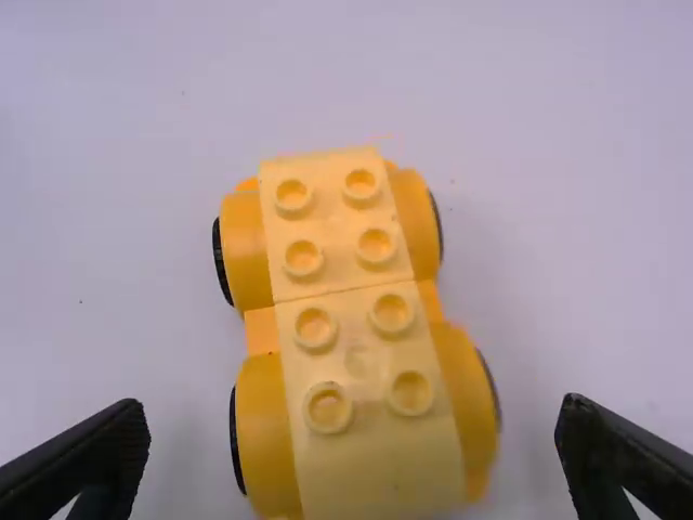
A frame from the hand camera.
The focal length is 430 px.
what's the side-to-side gap from the fingers to the yellow car at (356, 359)
In mm, please.
Answer: right: 1 millimetre
How far does the camera sit from the yellow car at (356, 359) in mm?
Answer: 86 millimetres
wrist view, fingers at the yellow car at (356, 359), up or down?
Answer: up
